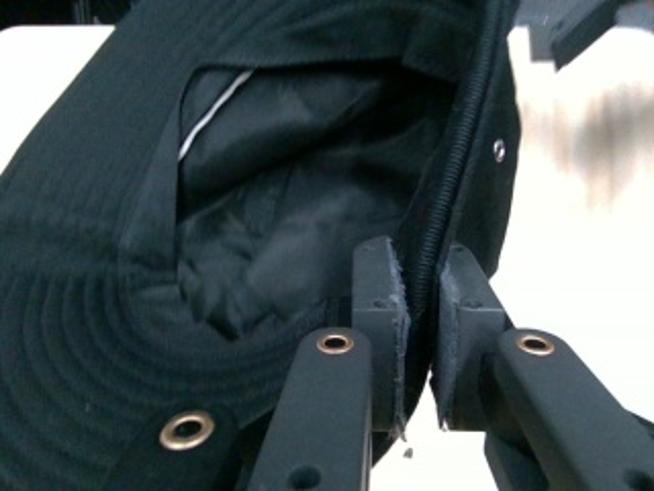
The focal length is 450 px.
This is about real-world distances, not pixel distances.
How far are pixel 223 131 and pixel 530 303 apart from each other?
7.16 inches

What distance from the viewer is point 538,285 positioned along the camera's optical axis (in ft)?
0.76

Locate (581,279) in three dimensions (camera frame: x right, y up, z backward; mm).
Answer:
(138, -18, -228)

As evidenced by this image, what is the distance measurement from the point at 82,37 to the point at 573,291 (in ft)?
1.54

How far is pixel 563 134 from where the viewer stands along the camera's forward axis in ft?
0.91

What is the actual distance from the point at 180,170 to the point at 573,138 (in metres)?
0.24

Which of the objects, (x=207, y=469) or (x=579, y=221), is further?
(x=579, y=221)

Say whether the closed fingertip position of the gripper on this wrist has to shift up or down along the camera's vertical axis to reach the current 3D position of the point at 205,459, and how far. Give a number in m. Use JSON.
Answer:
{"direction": "down", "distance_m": 0.017}

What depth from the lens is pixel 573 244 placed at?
239 millimetres

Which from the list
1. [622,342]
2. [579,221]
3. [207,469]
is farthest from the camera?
[579,221]

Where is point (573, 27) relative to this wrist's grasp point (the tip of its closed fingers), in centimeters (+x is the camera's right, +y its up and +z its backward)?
(10.7, 12.1, -10.6)

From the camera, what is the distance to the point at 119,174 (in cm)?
23.4

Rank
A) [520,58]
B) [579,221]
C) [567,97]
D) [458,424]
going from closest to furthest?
[458,424], [579,221], [567,97], [520,58]

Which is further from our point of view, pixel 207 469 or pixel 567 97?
pixel 567 97

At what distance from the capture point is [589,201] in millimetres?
250

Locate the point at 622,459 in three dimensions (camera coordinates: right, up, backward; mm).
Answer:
(32, -23, -45)

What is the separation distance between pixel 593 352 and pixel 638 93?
192 millimetres

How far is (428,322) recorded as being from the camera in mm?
90

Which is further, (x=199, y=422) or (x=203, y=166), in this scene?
(x=203, y=166)

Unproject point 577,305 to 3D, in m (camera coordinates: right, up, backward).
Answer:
(0.132, -0.032, -0.222)

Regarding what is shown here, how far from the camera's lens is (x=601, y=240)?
237mm

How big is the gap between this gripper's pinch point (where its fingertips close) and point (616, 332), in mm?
165

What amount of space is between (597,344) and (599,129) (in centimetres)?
14.7

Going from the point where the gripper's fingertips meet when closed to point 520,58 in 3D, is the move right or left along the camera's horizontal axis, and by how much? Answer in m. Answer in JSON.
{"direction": "right", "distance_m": 0.124}

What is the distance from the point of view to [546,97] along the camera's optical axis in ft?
0.97

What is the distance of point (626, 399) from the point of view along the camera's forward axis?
7.72 inches

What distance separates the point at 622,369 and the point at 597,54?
0.23 meters
